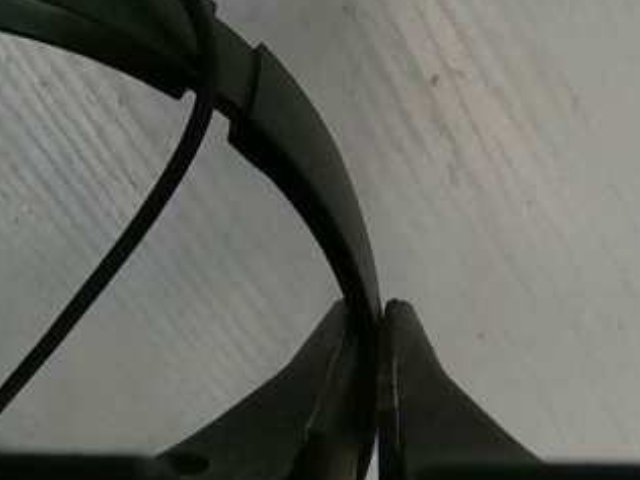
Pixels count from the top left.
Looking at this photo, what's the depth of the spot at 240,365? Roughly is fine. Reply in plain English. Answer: 8 inches from the camera.
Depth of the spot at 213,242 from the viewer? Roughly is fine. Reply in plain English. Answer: The camera is 7 inches from the spot at 213,242.
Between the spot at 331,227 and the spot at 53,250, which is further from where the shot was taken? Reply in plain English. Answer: The spot at 53,250 is further.
